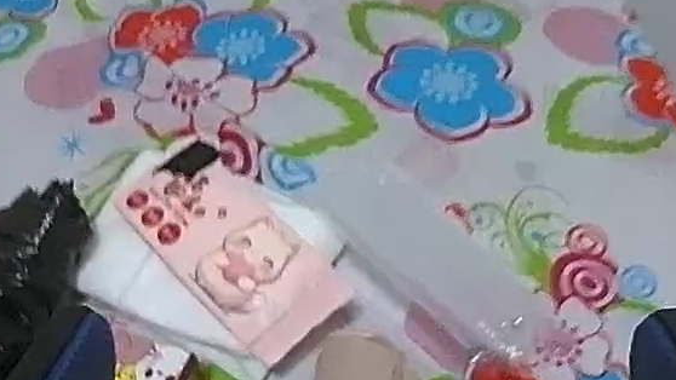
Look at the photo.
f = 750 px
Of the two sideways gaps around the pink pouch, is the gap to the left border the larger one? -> no
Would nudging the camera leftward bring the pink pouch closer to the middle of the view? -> yes
